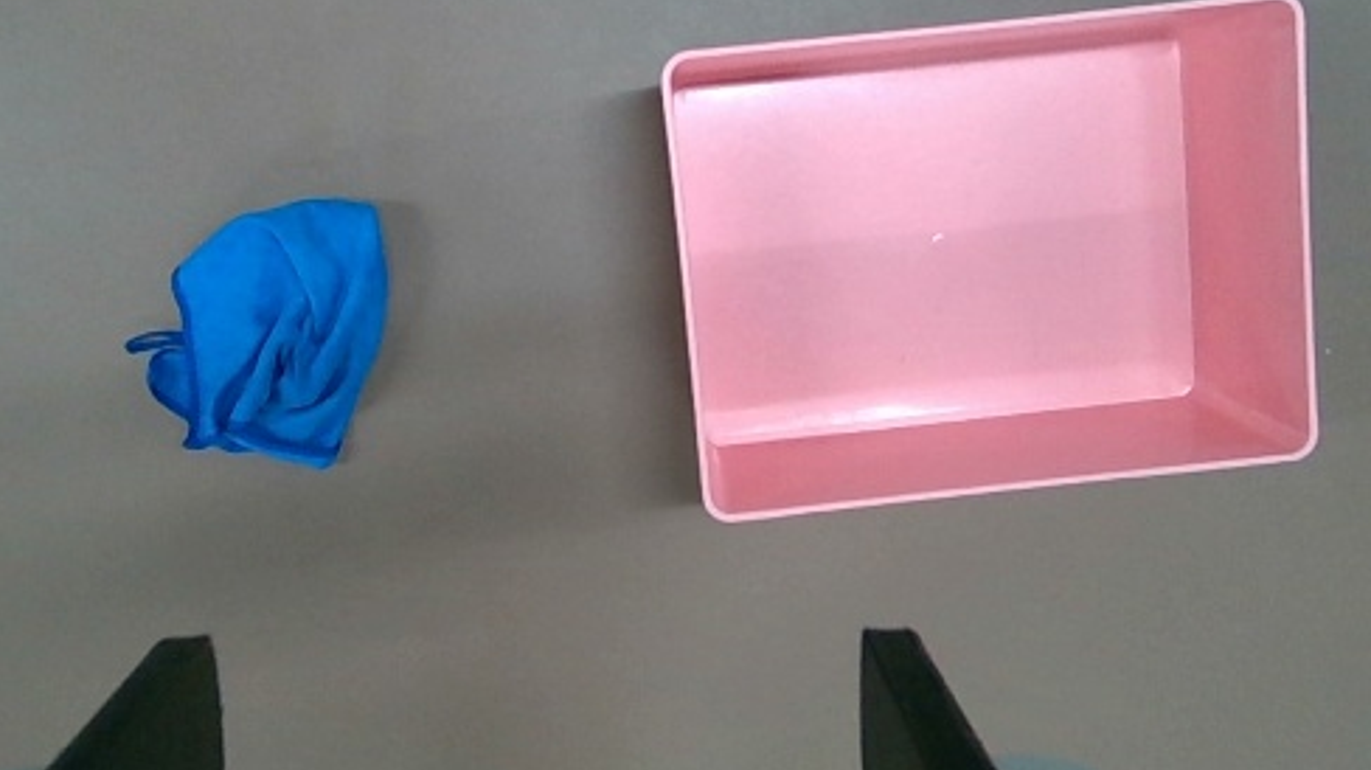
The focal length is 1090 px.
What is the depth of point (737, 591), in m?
0.668
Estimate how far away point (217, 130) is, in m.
0.636
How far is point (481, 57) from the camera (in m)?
0.628
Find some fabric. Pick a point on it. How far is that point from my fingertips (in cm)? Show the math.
Where the fingertips would meet: pixel (542, 653), depth ≈ 16.4 cm
Fabric: pixel (265, 363), depth ≈ 60.6 cm
Ahead = object depth − fingertip depth = 60.6 − 16.4 = 44.2 cm
Right of the fingertips ≈ -18.4 cm
Down from the fingertips ≈ 0.0 cm
Straight-line distance = √(ahead² + right² + down²) = √(44.2² + (-18.4)² + 0.0²) = 47.9 cm
